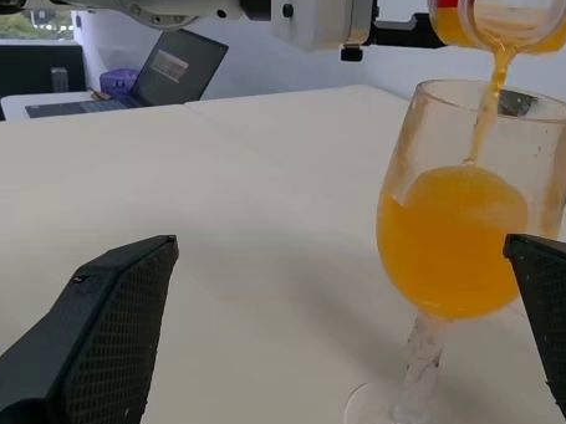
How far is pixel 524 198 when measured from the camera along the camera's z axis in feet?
0.576

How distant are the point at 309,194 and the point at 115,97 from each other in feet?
2.786

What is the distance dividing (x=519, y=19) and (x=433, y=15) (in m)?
0.036

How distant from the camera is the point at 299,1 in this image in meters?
0.190

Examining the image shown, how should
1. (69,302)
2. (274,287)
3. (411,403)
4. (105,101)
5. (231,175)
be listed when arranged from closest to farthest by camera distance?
(69,302) → (411,403) → (274,287) → (231,175) → (105,101)

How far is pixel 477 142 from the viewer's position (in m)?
0.176

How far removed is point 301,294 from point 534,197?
18.8 cm

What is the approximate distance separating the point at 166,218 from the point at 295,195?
129 millimetres

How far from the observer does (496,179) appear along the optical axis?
0.175 meters

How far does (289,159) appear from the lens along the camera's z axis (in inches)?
21.97

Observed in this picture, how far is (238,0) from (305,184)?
0.277 meters

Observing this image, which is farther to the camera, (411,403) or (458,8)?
(411,403)

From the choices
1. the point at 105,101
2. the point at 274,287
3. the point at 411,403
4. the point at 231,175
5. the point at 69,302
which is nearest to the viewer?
the point at 69,302

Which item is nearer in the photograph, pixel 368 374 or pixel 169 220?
pixel 368 374

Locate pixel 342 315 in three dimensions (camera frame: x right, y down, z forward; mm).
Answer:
(39, 67, 319)

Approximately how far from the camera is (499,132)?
172 millimetres

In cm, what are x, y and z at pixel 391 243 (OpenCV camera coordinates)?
(4.4, 1.3, 20.1)

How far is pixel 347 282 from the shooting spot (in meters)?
0.351

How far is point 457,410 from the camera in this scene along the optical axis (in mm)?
255

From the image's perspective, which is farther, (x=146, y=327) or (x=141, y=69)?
(x=141, y=69)

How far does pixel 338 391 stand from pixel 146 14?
0.219 metres

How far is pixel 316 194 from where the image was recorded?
18.88 inches

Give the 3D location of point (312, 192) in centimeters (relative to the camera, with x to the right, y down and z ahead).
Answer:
(2.9, -1.9, 48.5)
